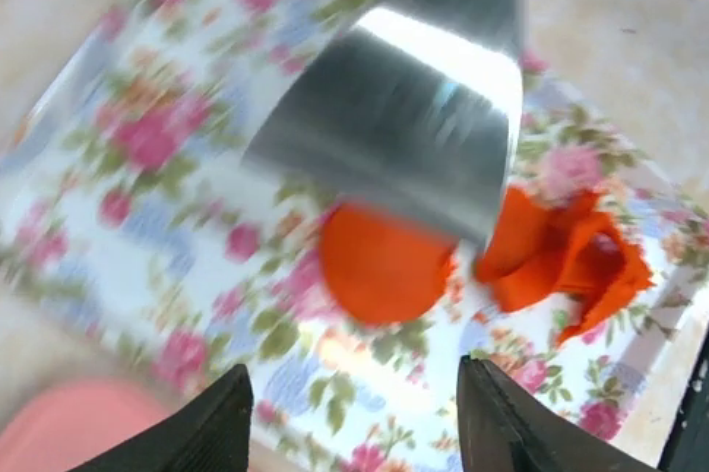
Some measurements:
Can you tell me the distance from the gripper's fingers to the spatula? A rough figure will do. roughly 87 mm
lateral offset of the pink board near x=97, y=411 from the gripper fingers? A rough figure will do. 112 mm left
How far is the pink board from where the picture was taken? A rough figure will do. roughly 264 mm
